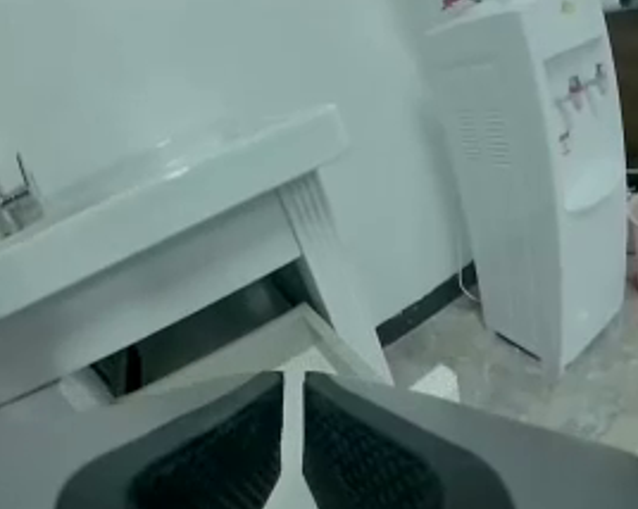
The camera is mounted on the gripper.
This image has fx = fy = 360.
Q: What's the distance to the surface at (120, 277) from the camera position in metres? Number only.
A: 0.319
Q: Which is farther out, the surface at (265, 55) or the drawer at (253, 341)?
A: surface at (265, 55)
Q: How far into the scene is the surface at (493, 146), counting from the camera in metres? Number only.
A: 0.711
